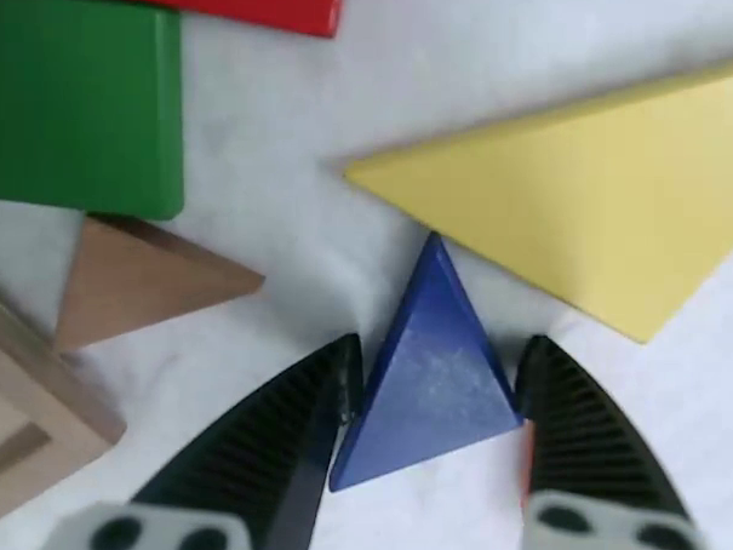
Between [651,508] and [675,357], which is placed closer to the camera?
[651,508]

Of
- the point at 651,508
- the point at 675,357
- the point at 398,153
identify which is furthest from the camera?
the point at 675,357

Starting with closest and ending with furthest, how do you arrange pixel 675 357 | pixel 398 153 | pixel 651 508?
pixel 651 508 < pixel 398 153 < pixel 675 357

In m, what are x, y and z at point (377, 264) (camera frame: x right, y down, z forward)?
(0.002, -0.002, 0.117)

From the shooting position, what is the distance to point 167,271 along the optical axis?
0.11m

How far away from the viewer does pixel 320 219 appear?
0.11 metres

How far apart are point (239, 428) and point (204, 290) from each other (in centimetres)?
2.9

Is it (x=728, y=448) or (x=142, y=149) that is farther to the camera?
(x=728, y=448)

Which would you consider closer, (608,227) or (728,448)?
(608,227)

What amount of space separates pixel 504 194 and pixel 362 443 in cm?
6.4

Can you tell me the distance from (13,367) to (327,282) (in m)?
0.07

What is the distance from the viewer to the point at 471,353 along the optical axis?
0.378 feet

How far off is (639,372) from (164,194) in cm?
11.1

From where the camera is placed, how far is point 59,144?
0.318 feet

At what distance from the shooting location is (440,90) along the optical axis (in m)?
0.10

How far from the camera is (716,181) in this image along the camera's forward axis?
3.89 inches

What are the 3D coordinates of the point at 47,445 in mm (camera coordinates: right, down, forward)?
(-72, 39, 126)

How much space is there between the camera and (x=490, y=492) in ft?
0.48

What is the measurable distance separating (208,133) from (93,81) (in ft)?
0.07

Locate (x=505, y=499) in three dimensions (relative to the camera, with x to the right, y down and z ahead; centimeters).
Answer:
(3.7, 5.9, 14.6)

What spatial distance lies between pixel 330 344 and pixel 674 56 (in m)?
0.09

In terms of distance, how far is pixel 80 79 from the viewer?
0.303 feet

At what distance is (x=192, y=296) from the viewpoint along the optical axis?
0.11 metres
